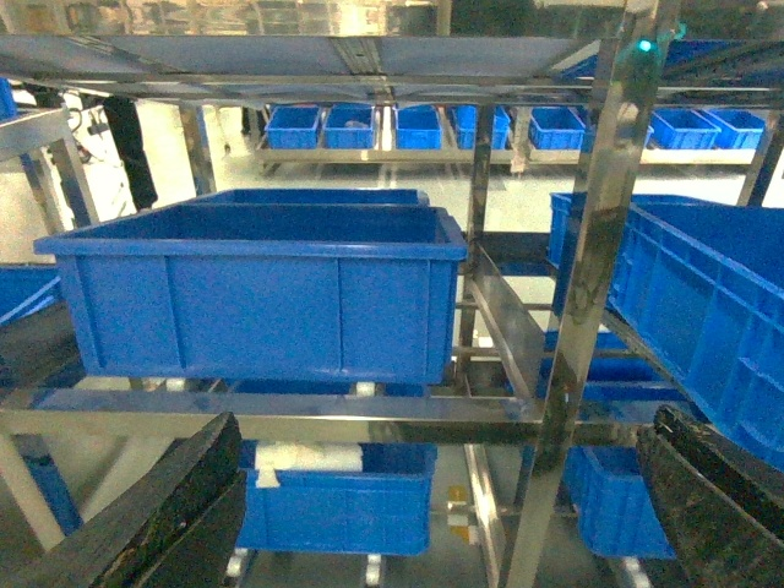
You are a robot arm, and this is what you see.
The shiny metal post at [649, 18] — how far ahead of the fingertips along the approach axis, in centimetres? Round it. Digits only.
32
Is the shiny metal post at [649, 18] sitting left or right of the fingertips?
right
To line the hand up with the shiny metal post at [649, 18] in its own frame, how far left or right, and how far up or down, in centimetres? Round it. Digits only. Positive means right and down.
[16, -7]
